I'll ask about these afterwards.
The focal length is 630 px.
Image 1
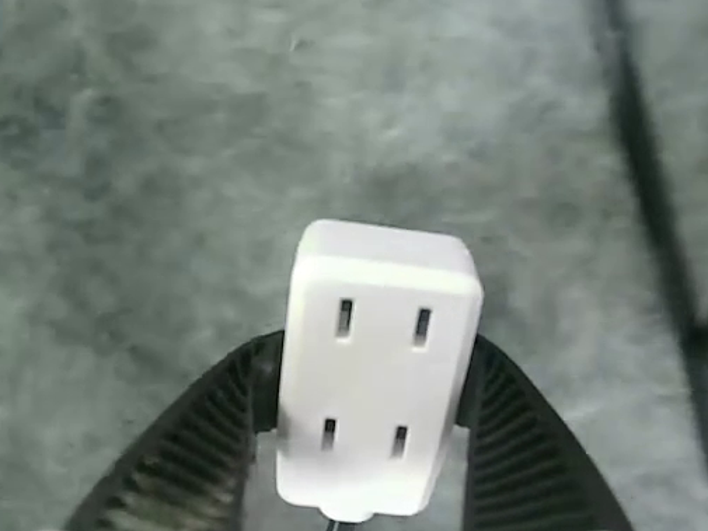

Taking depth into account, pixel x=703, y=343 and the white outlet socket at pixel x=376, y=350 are 7 cm apart.
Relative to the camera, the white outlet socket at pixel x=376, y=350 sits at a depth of 11 cm.
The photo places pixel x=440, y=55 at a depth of 13 cm.
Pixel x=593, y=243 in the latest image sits 13 cm from the camera.
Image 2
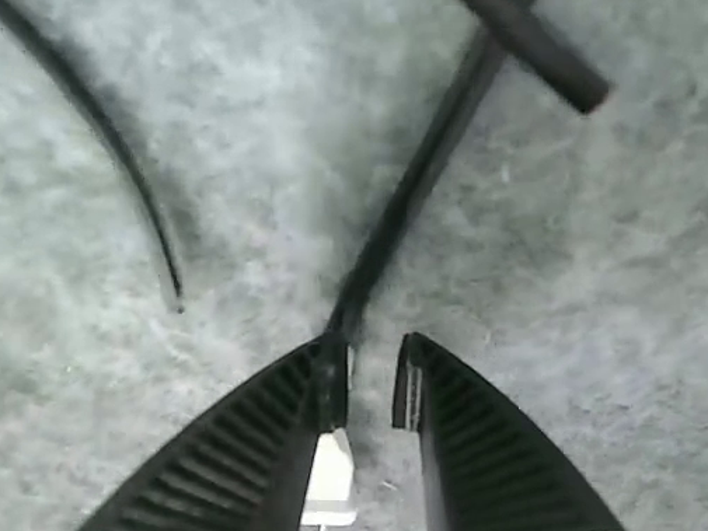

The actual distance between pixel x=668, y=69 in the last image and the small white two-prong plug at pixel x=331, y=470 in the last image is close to 11 cm.
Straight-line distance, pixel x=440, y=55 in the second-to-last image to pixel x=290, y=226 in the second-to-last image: 5 cm.
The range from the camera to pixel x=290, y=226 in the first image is 14 cm.
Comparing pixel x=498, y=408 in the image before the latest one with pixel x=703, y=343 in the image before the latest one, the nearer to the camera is pixel x=498, y=408 in the image before the latest one.
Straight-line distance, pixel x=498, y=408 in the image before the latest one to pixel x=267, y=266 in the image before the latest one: 6 cm.
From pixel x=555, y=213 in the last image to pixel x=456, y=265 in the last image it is 2 cm.
